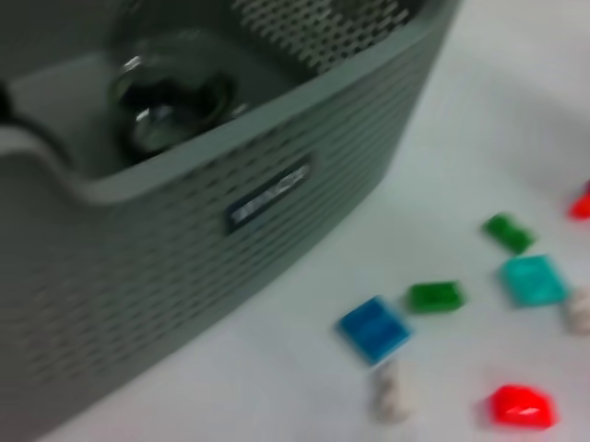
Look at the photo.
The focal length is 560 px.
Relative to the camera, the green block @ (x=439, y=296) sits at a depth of 13.9 in.
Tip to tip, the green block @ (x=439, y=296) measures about 1.4 in.
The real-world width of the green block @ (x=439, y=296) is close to 0.7 in.
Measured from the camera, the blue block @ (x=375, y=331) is 13.1 in away.
